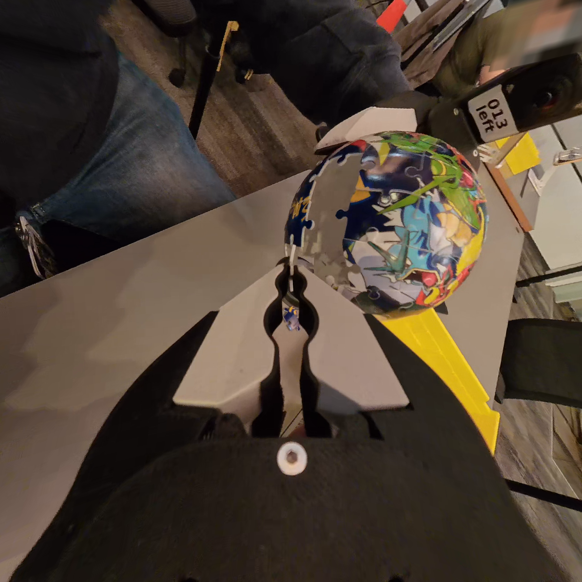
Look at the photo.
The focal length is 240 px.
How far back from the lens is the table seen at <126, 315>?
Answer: Approx. 262 mm.
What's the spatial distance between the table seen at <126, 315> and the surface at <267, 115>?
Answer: Approx. 1672 mm.
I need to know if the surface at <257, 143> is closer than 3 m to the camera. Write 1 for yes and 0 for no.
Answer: 1
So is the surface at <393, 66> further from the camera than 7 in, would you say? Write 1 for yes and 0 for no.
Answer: 1
